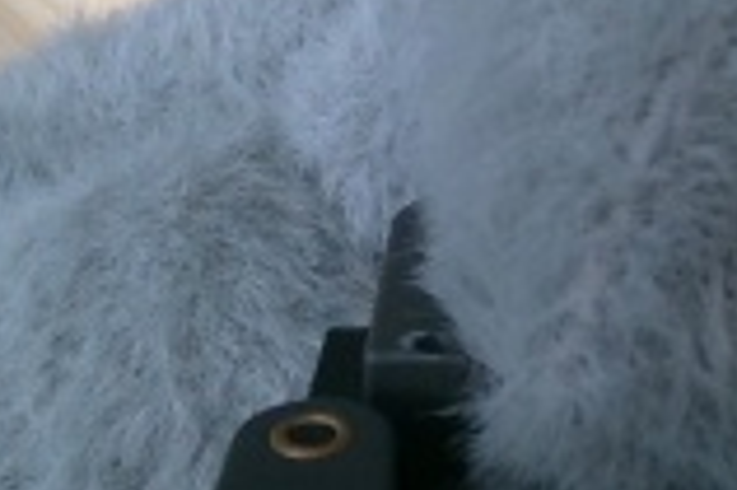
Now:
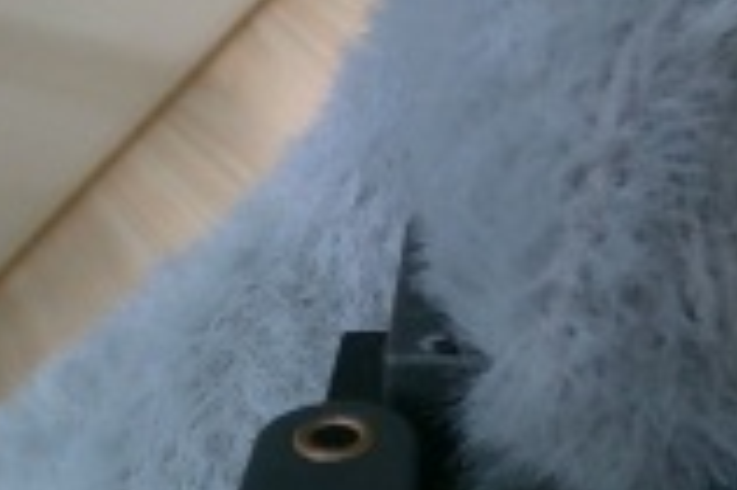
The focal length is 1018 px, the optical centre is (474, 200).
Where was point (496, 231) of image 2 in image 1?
moved
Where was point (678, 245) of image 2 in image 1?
moved
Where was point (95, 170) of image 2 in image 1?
out of view
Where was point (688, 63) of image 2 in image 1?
moved
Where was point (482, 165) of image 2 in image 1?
moved
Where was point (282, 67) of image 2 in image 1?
out of view
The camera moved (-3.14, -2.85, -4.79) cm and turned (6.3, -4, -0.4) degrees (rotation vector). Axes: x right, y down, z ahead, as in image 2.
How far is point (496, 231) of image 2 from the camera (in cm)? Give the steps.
Match in image 1: it moved, so can't triangulate
Depth by eye ≈ 8.1 cm
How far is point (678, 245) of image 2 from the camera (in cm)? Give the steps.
Match in image 1: it moved, so can't triangulate
Depth by eye ≈ 7.7 cm
